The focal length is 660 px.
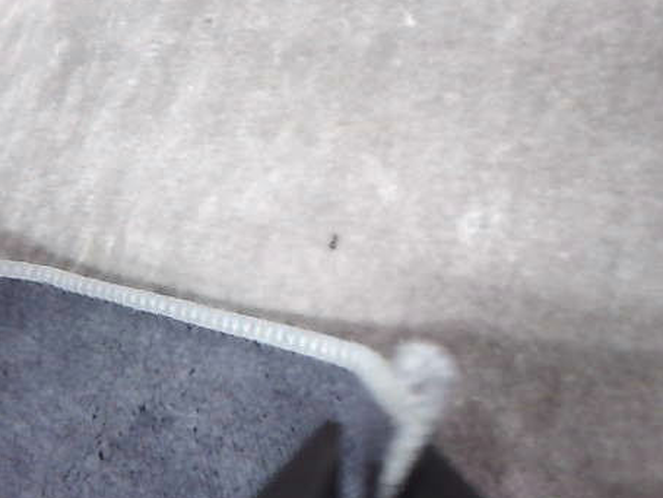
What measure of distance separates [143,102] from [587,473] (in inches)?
7.46

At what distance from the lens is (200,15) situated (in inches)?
9.31

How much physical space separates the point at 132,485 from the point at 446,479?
0.365ft

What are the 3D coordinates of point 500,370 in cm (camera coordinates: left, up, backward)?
(-3.4, -2.5, -13.2)

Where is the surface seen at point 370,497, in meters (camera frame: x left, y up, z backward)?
(-0.008, -0.050, -0.131)

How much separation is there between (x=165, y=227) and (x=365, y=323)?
0.276ft

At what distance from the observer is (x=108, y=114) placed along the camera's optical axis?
249 millimetres

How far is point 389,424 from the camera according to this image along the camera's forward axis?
123mm

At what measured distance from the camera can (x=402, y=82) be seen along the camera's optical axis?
0.570 feet

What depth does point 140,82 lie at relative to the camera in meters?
0.24

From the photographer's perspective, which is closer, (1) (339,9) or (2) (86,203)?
(1) (339,9)

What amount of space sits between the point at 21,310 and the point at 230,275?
0.293ft

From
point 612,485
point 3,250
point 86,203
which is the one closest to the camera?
point 612,485

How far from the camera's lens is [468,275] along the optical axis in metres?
0.14

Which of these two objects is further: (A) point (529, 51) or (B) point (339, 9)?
(B) point (339, 9)

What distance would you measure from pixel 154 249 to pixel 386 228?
84 millimetres

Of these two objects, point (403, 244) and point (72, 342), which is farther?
point (72, 342)

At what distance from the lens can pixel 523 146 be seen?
147 mm

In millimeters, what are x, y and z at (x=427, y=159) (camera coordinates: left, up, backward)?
(-23, 22, -161)

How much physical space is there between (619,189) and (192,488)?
0.12 meters

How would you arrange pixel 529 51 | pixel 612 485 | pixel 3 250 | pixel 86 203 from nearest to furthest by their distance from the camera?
pixel 612 485
pixel 529 51
pixel 86 203
pixel 3 250

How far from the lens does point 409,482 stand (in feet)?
0.32

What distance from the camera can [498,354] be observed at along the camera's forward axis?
0.439 feet
